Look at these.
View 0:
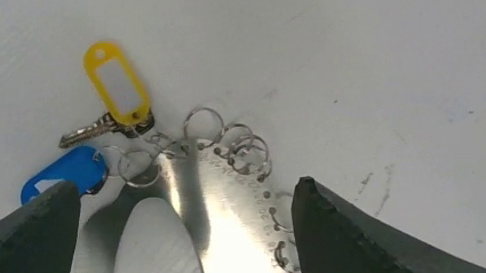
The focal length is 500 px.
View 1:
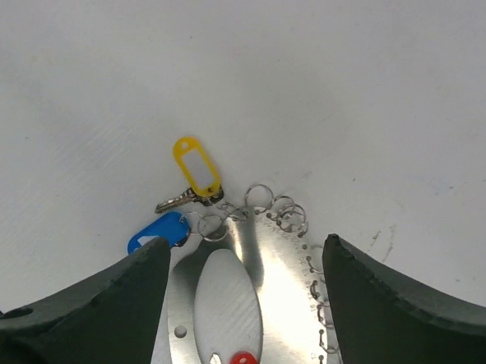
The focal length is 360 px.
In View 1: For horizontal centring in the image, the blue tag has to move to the right.
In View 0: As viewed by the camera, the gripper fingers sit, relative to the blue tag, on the right.
